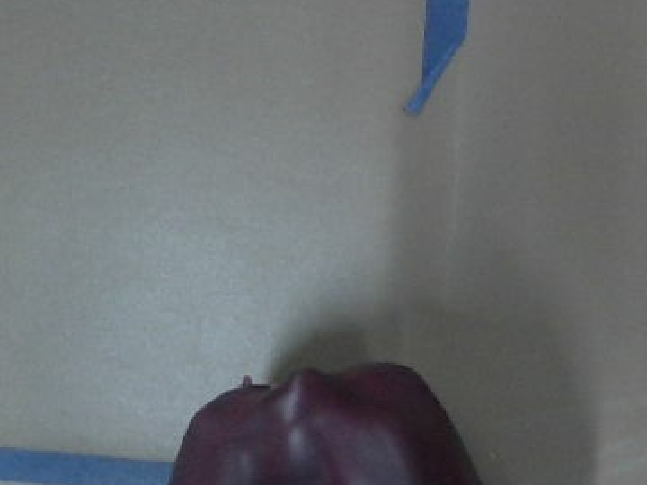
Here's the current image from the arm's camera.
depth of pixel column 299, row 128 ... 20.3 centimeters.
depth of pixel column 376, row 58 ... 19.7 centimeters.
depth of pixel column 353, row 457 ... 15.7 centimeters.
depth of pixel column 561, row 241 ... 19.5 centimeters.
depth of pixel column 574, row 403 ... 20.0 centimeters.
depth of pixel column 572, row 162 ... 19.2 centimeters.
